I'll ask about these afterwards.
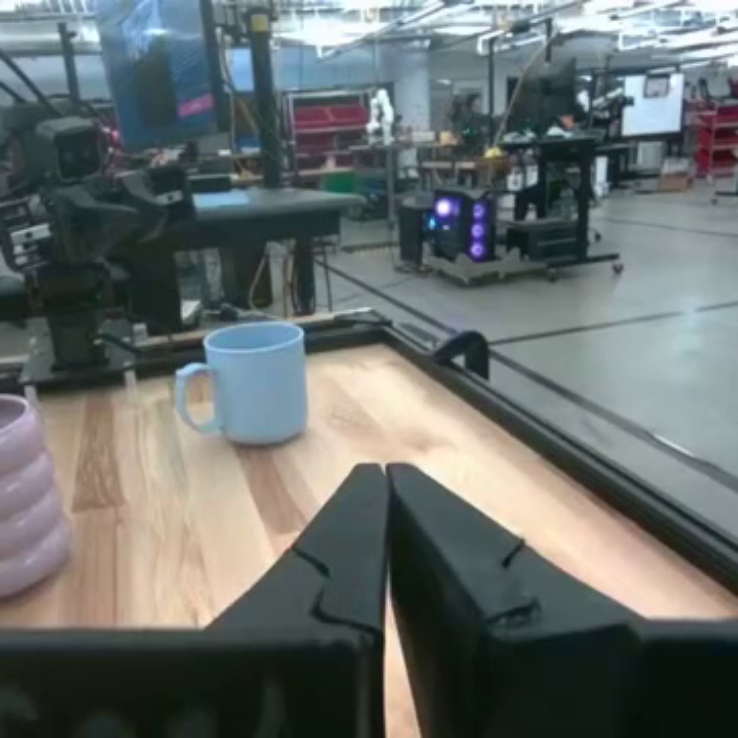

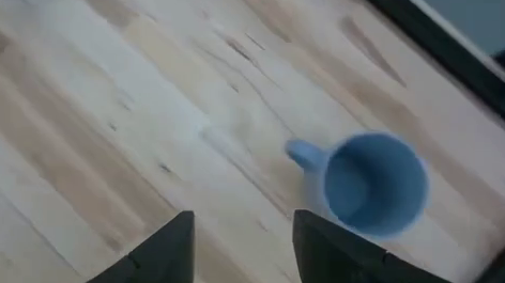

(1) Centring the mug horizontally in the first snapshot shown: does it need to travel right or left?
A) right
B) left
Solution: A
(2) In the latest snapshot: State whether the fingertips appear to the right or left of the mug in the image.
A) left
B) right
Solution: A
